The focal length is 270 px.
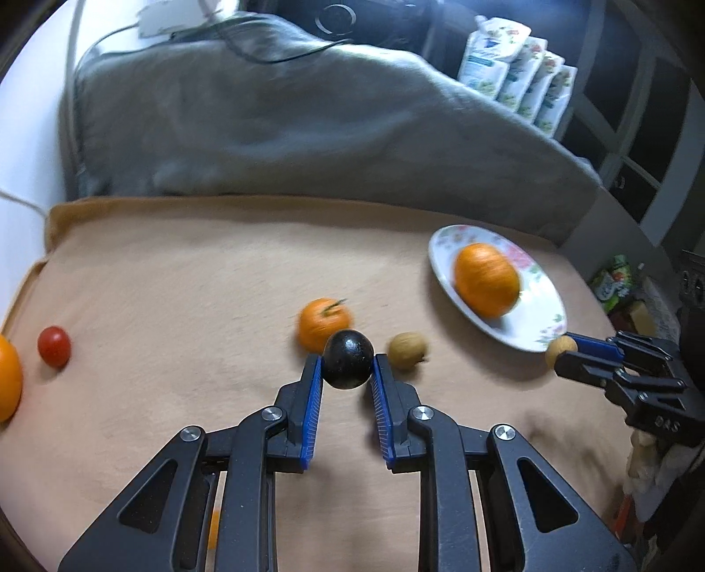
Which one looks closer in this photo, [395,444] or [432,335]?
[395,444]

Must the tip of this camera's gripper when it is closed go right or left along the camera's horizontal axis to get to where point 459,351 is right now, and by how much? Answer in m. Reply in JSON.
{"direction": "right", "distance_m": 0.095}

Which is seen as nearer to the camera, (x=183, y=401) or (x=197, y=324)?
(x=183, y=401)

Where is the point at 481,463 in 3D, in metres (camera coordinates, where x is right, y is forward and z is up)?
(0.042, 0.064, -0.053)

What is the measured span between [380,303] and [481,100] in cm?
26.6

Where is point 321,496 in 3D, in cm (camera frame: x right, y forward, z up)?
(-1.4, 11.9, -11.4)

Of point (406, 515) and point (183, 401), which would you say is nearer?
point (406, 515)

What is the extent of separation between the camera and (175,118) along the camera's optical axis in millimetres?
187

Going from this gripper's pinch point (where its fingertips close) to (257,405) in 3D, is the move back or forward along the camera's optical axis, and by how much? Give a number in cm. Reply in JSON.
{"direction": "forward", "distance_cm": 2.0}

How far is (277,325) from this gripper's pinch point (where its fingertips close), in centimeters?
8.1

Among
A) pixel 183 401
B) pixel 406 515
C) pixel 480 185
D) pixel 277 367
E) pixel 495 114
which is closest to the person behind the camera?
pixel 406 515

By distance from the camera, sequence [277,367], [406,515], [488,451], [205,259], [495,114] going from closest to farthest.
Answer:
1. [488,451]
2. [406,515]
3. [277,367]
4. [205,259]
5. [495,114]

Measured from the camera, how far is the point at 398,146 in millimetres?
249

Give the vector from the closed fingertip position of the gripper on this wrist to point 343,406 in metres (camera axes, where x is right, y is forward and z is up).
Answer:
(-0.002, 0.033, -0.038)

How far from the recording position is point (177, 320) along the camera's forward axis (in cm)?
17.3

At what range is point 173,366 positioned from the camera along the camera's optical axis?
0.491ft

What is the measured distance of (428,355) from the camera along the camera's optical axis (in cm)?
20.4

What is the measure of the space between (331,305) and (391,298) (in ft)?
0.254

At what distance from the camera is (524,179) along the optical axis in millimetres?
313

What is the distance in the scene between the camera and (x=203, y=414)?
13.6 cm

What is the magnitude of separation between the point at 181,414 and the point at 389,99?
314mm

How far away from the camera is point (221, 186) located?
246 mm

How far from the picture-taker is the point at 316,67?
0.186m

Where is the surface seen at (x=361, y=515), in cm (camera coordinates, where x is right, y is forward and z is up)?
(0.8, 11.4, -12.6)

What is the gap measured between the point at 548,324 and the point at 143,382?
1.210 ft

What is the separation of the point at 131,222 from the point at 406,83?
1.055 ft
